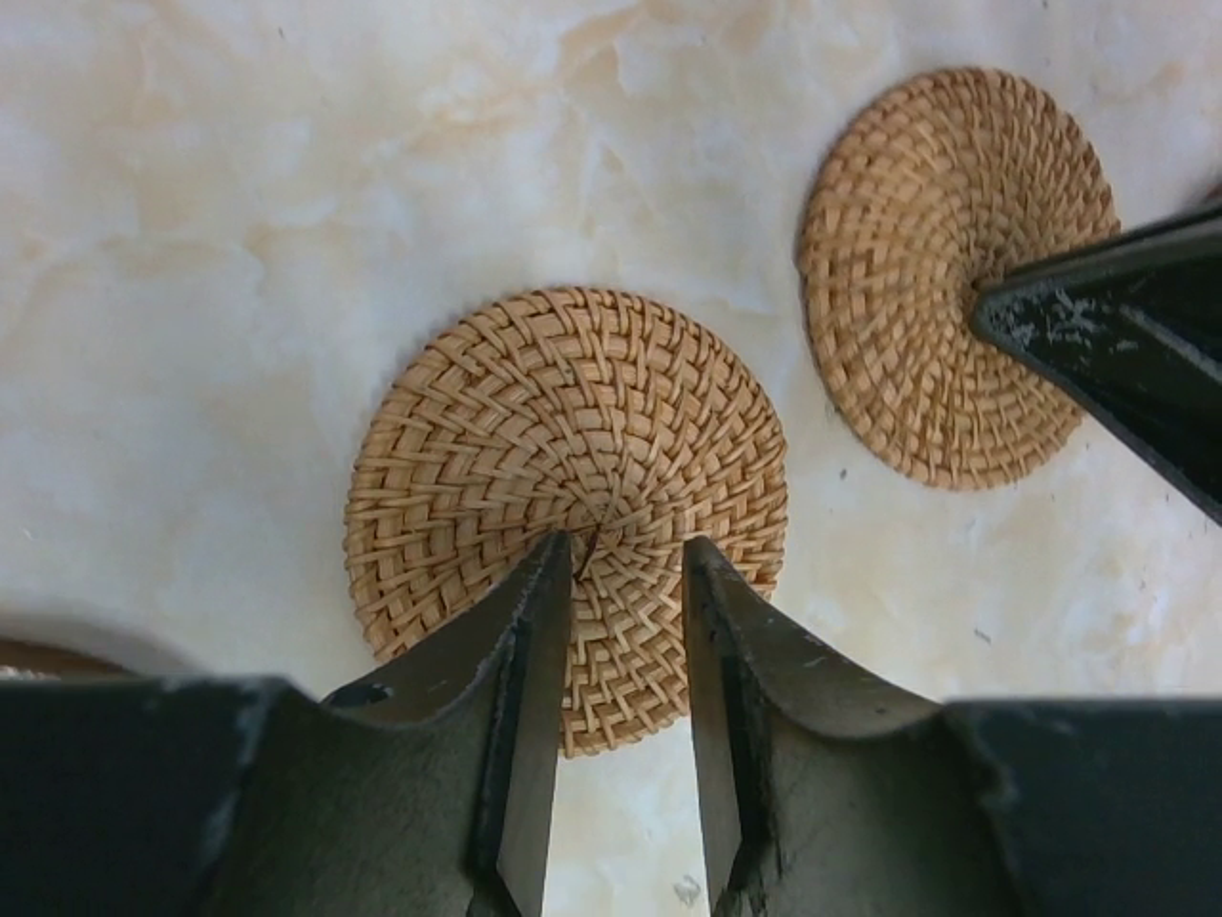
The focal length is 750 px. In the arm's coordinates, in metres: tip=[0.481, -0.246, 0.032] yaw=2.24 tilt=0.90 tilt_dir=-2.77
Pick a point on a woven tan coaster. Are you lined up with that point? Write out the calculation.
Woven tan coaster: pixel (961, 180)
Where the gripper would land if lowered vertically: (612, 550)
Error right in the image ≈ 0.091 m
Error up in the image ≈ 0.087 m
Image right, in the arm's axes = (cos(yaw), sin(yaw)) = (cos(2.24), sin(2.24)) = (-0.620, 0.784)
Image up, in the arm's axes = (-sin(yaw), cos(yaw)) = (-0.784, -0.620)
Move = error right × image right + error up × image up = 0.091 × (-0.620, 0.784) + 0.087 × (-0.784, -0.620) = (-0.125, 0.017) m
Target = tip + move = (0.481, -0.246) + (-0.125, 0.017) = (0.356, -0.229) m
Length of the move = √((-0.125)² + 0.017²) = 0.126 m
Lined up (within 0.02 m)? 0.126 ≥ 0.02, so no
